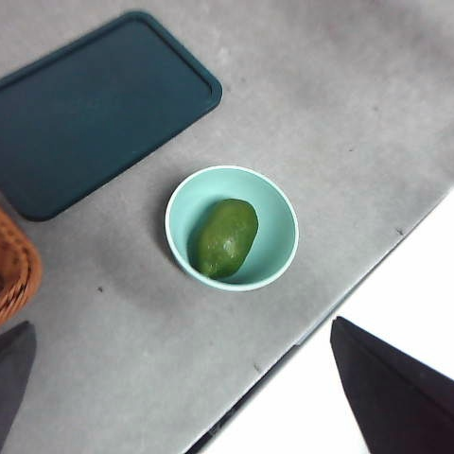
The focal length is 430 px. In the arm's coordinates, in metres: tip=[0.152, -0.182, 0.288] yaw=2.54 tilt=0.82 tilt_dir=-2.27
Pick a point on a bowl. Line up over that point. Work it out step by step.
Bowl: at (277, 227)
Spot straight below the gripper: (153, 402)
Gap right in the image ≈ 0.109 m
Gap up in the image ≈ 0.150 m
Image right, in the arm's axes = (cos(yaw), sin(yaw)) = (cos(2.54), sin(2.54)) = (-0.824, 0.566)
Image up, in the arm's axes = (-sin(yaw), cos(yaw)) = (-0.566, -0.824)
Move = gap right × image right + gap up × image up = 0.109 × (-0.824, 0.566) + 0.150 × (-0.566, -0.824) = (-0.175, -0.062) m
Goal = tip + move = (0.152, -0.182) + (-0.175, -0.062) = (-0.023, -0.244) m
Distance to move = √((-0.175)² + (-0.062)²) = 0.186 m
Lined up before moving (within 0.02 m)? 0.186 ≥ 0.02, so no
